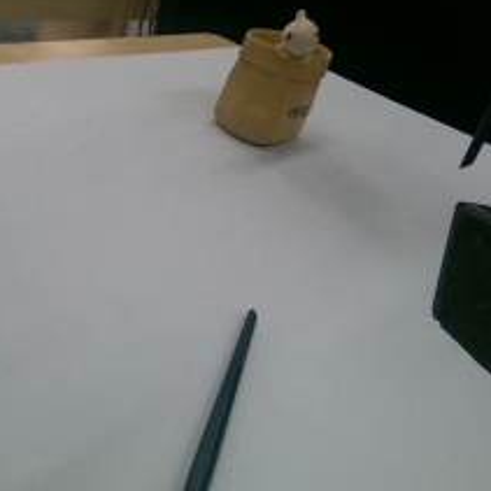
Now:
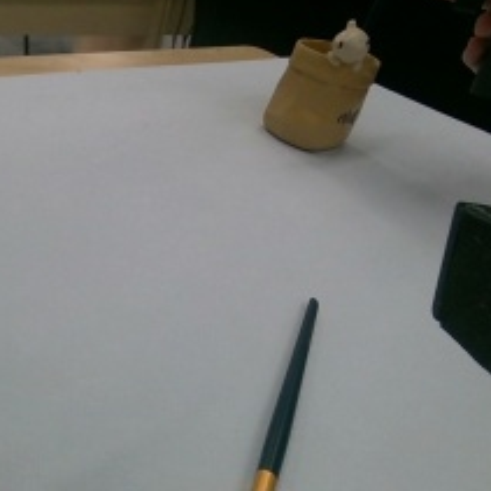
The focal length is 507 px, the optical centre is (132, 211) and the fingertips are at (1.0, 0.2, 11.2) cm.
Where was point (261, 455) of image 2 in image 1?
[193, 461]
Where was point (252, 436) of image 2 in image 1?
[188, 442]
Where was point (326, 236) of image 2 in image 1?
[273, 237]
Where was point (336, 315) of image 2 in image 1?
[277, 324]
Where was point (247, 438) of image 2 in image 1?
[184, 443]
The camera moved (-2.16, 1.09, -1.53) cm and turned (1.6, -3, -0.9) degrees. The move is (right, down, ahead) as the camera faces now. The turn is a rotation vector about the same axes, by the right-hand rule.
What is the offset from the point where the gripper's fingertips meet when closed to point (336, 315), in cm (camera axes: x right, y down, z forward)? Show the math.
In image 1: (277, 324)
Lens distortion: small
With the camera's turn undone = (277, 324) rotated by (-1.6, 3, 0.9) degrees = (305, 344)
Disparity in x = 305 − 336 = -31 px
Pixels from centre = 305 − 132 = 173 px
Depth = (focal length × move right − pixels from centre × move ahead) ÷ disparity = (507 × (-2.16) − 173 × (-1.53)) ÷ (-31) = (-1095.12 − (-264.69)) ÷ (-31) = -830.43 ÷ (-31) = 26.8 cm
Right of the camera = (x − centre x) × depth ÷ focal length = (336 − 132) × 26.8 ÷ 507 = 10.8 cm
Down from the camera = (y − centre y) × depth ÷ focal length = (315 − 211) × 26.8 ÷ 507 = 5.5 cm
Offset = (right, down, depth) − fingertips = (10.8, 5.5, 26.8) − (1.0, 0.2, 11.2) = (9.8, 5.3, 15.6) cm
Would the fingertips close on that exact spot? no
